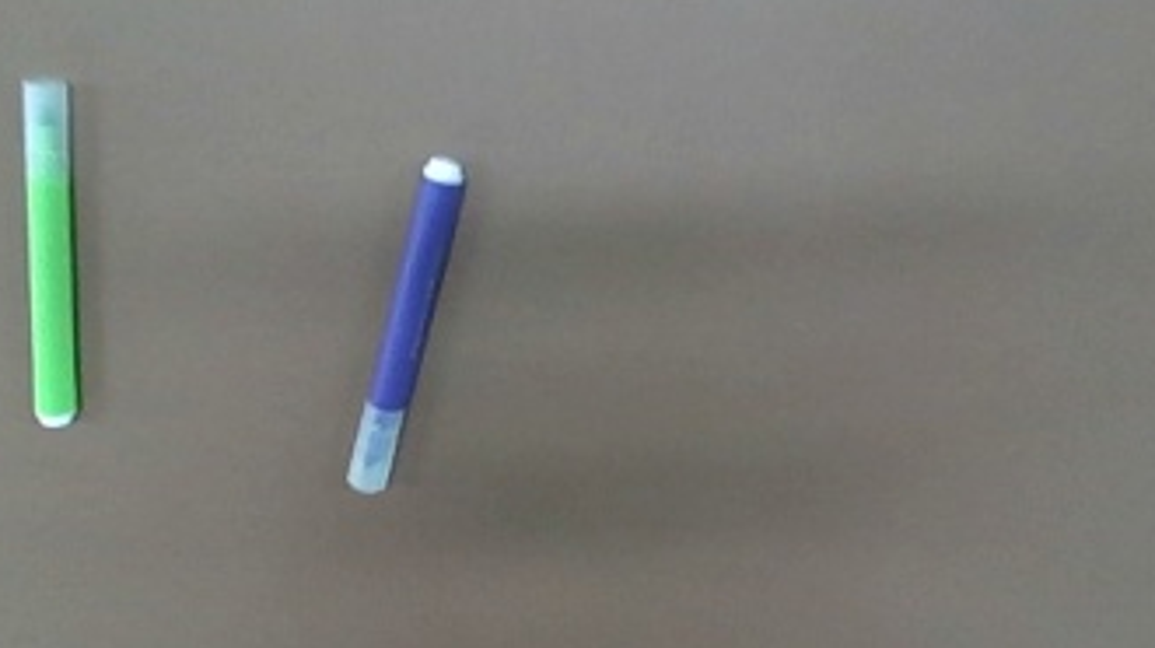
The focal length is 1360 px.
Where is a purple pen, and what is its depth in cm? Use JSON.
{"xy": [435, 218], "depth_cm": 49.2}
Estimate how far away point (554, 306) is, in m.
0.507
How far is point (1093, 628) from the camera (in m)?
0.536
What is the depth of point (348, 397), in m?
0.524
